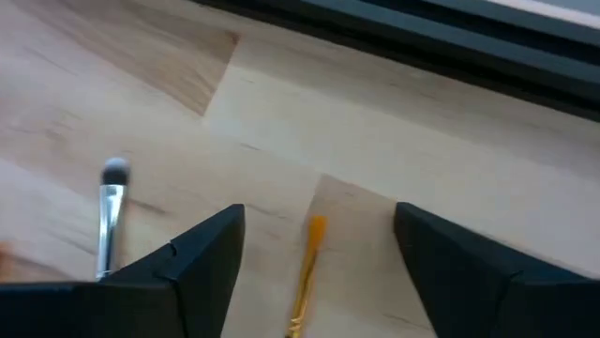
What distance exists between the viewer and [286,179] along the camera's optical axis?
0.385ft

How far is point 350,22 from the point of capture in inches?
4.40

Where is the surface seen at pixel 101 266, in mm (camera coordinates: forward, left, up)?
(118, 77, -39)

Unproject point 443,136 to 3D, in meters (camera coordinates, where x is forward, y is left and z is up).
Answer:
(0.114, -0.055, 0.011)

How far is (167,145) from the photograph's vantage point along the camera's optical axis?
0.12 meters

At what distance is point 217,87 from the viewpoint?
12.8 cm

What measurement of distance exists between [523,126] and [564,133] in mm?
14

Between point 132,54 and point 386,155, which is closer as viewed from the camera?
point 386,155

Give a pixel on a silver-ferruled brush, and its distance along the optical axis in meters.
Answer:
(111, 211), 0.121 meters

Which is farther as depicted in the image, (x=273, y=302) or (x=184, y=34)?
(x=184, y=34)

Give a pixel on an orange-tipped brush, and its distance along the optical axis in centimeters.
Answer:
[306, 272], 11.0 centimeters

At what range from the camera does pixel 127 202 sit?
12.3 centimetres

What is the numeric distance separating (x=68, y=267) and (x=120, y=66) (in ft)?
0.29

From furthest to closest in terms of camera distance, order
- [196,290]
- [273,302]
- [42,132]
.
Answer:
[42,132] > [273,302] > [196,290]

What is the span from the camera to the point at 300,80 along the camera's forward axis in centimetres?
12.4

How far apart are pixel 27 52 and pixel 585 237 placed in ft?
0.79

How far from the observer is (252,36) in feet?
0.43

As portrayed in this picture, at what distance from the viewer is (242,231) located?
101mm

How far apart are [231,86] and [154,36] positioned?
0.04m
